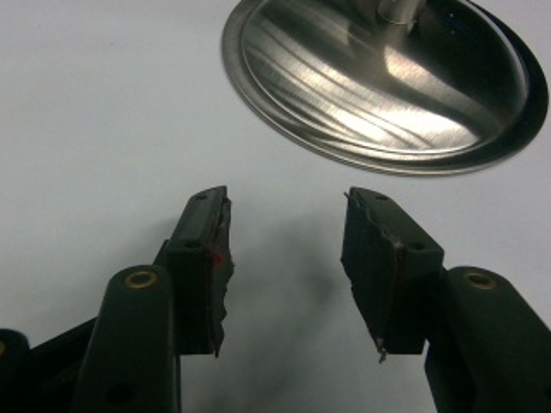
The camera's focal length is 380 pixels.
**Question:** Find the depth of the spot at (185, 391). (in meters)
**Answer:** It's 0.094 m away.

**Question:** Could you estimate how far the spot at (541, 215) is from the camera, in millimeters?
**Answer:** Its depth is about 137 mm.

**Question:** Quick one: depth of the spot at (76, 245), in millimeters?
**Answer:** 113 mm.

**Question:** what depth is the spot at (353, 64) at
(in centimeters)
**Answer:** About 16.4 cm.

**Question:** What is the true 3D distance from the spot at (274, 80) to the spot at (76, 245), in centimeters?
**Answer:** It's about 10.0 cm.

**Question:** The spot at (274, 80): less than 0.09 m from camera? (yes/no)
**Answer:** no

